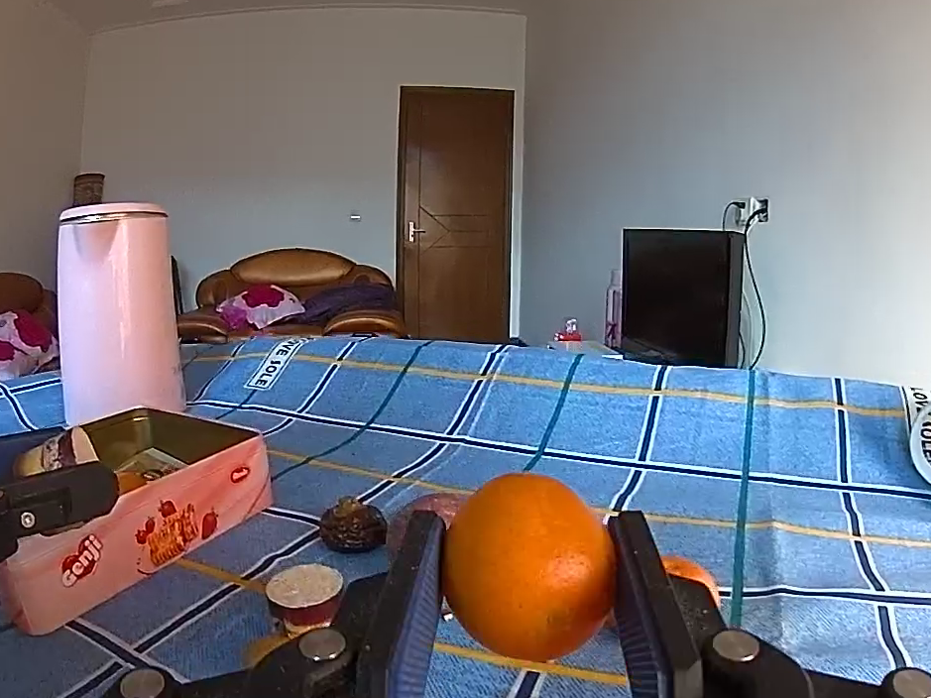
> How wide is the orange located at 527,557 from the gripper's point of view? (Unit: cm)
3.2 cm
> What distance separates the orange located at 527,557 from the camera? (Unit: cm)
10.2 cm
